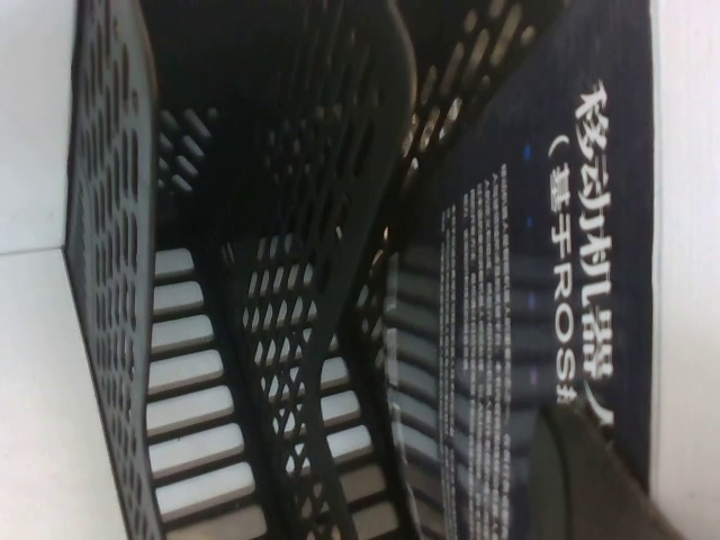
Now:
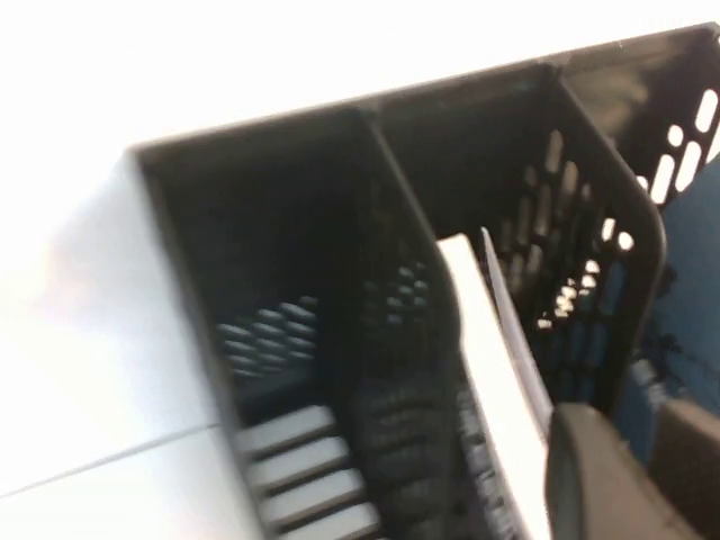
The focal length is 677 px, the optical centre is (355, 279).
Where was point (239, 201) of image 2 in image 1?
out of view
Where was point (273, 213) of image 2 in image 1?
out of view
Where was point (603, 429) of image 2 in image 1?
on the gripper
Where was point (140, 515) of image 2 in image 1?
out of view
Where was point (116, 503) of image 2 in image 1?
out of view
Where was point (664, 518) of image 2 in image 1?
on the gripper
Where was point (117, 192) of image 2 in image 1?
out of view
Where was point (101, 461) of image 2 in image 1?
out of view
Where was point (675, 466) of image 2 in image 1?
on the gripper
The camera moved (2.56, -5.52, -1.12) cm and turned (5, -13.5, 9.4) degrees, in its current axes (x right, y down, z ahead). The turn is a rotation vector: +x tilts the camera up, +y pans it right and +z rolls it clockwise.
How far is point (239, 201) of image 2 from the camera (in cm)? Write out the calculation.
In image 1: out of view, so can't triangulate
Estimated depth ≈ 29.4 cm
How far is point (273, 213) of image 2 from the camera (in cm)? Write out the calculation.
In image 1: out of view, so can't triangulate
Estimated depth ≈ 30.8 cm
